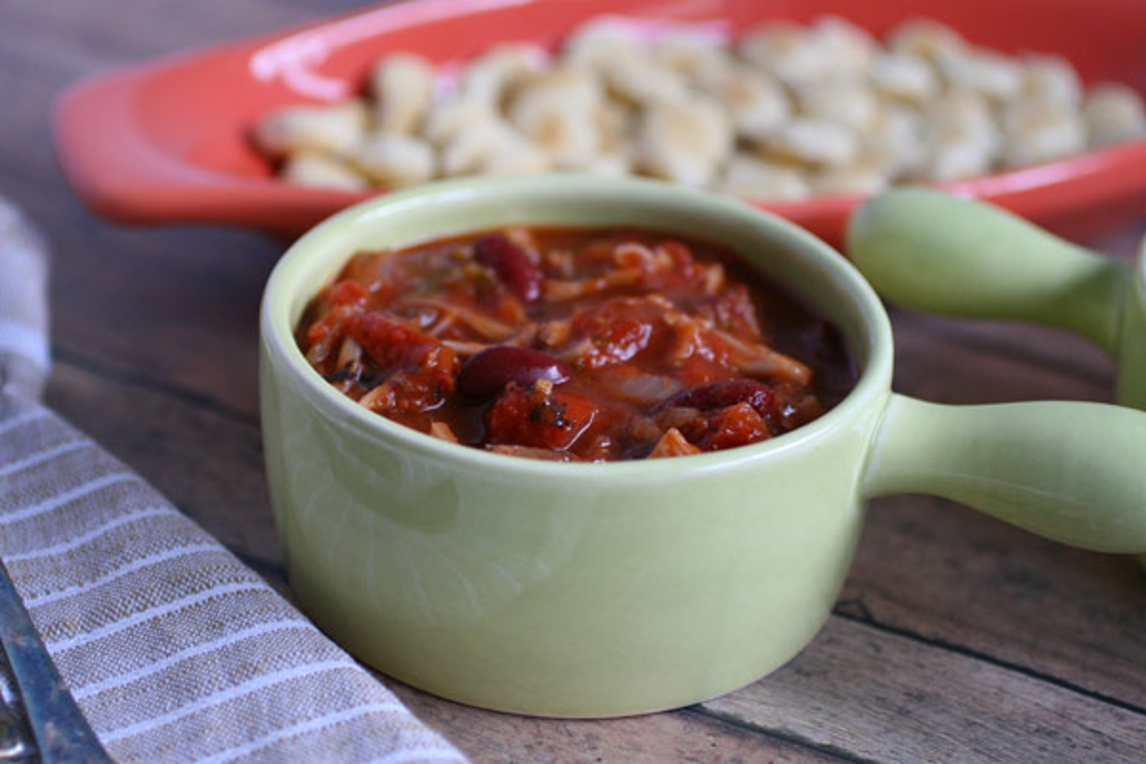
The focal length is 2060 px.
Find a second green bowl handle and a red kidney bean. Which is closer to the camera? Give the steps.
Second green bowl handle: at (982, 264), depth ≈ 41.0 cm
Red kidney bean: at (724, 396), depth ≈ 36.0 cm
Comparison: 36.0 < 41.0
Closer: red kidney bean
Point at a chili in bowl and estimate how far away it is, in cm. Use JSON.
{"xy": [573, 346], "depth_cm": 38.1}
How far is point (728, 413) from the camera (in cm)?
35.2
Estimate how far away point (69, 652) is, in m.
0.358
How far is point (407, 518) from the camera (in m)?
0.341
